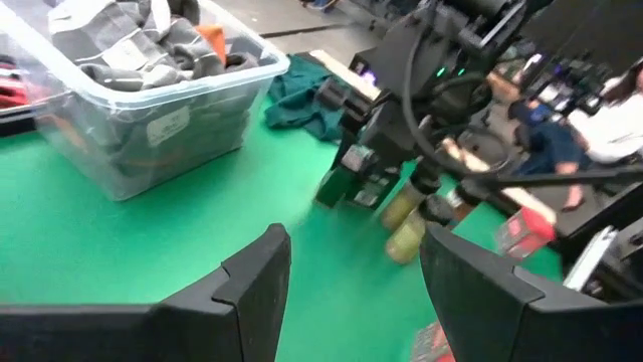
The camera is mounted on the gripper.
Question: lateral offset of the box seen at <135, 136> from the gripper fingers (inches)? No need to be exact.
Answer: Should be 8 in left.

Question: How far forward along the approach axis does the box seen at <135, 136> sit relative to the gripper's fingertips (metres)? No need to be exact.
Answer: Still 0.21 m.

